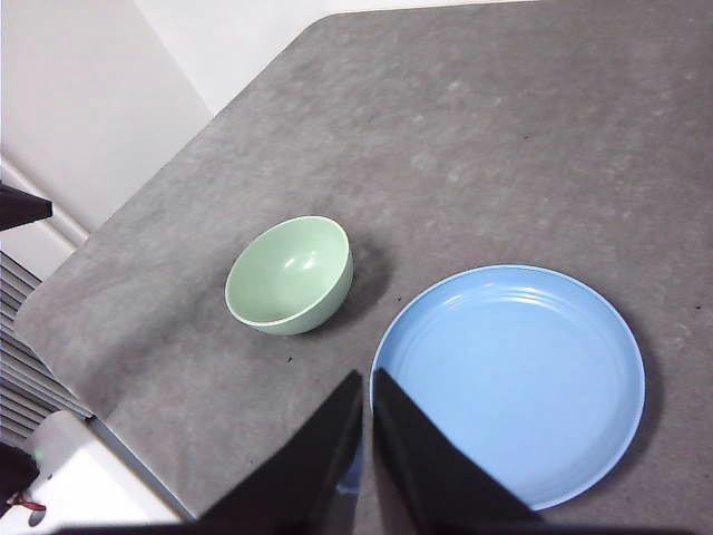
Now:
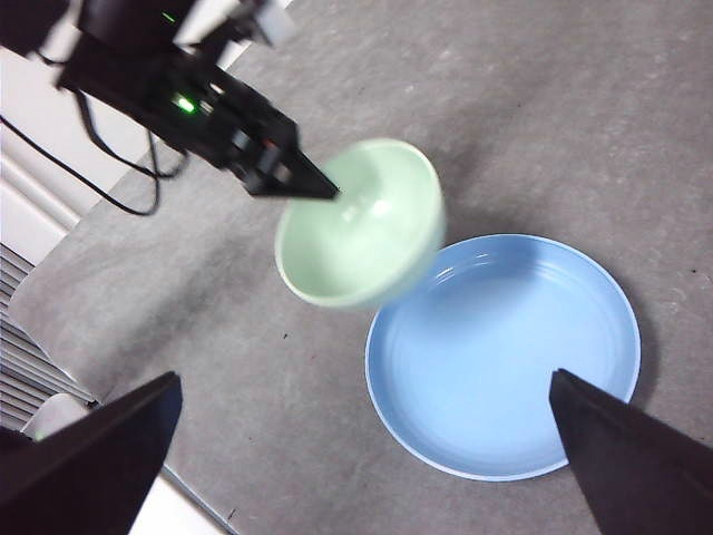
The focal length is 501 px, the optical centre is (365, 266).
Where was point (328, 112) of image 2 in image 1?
[338, 138]
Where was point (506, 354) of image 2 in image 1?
[510, 385]
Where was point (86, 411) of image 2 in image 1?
[85, 429]
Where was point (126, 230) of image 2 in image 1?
[135, 248]
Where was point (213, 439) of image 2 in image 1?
[214, 462]
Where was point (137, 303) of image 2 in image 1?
[143, 322]
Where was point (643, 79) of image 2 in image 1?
[648, 116]
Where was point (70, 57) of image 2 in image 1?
moved
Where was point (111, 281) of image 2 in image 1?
[118, 298]
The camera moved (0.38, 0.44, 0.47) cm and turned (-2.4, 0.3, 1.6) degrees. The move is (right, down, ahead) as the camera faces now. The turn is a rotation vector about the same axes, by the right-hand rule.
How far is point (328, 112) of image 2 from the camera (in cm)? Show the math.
In image 1: (338, 138)
Lens distortion: small
Without the rotation = (338, 138) rotated by (2.4, -0.3, -1.6) degrees = (331, 116)
Disparity in y = 116 - 112 = 4 px, too small to triangulate
Depth: about 68.5 cm
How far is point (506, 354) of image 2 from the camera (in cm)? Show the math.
In image 1: (510, 385)
Lens distortion: small
Without the rotation = (510, 385) rotated by (2.4, -0.3, -1.6) degrees = (509, 359)
Disparity in y = 359 - 354 = 5 px, too small to triangulate
Depth: about 38.4 cm
